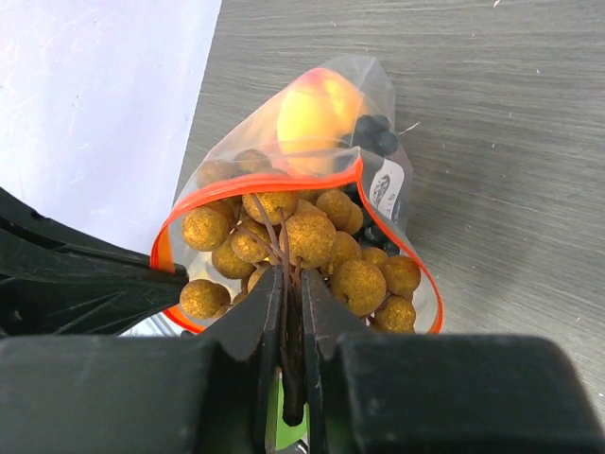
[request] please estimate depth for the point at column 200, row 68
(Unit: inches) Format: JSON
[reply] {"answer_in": 25.9}
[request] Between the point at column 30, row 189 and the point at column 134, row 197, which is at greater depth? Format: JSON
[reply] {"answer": "point at column 134, row 197"}
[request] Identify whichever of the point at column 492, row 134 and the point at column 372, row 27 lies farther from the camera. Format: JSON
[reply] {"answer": "point at column 372, row 27"}
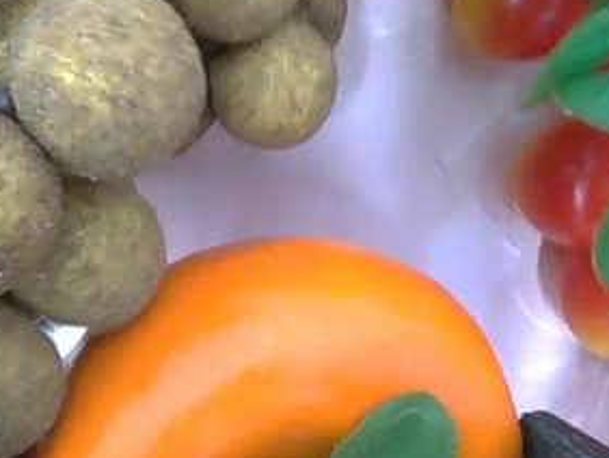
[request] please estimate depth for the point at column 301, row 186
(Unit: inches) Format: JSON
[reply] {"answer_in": 7.3}
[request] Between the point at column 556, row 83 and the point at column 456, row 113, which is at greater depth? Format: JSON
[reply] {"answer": "point at column 456, row 113"}
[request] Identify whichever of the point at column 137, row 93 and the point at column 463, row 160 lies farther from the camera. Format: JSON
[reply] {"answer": "point at column 463, row 160"}
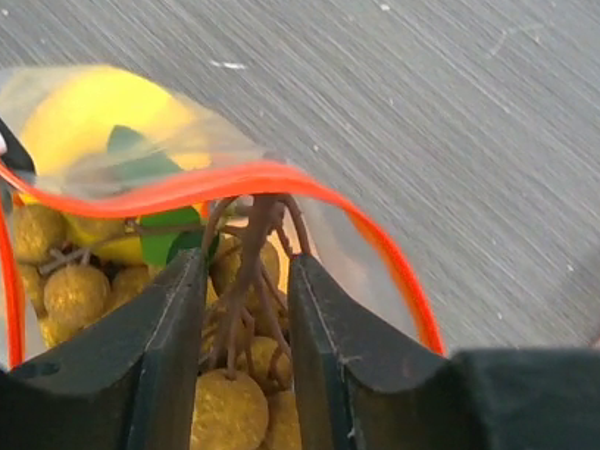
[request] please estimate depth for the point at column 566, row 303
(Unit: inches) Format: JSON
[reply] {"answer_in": 14.5}
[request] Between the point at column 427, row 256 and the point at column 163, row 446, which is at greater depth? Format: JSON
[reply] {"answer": "point at column 427, row 256"}
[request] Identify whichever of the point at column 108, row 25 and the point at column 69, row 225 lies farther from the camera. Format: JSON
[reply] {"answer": "point at column 108, row 25"}
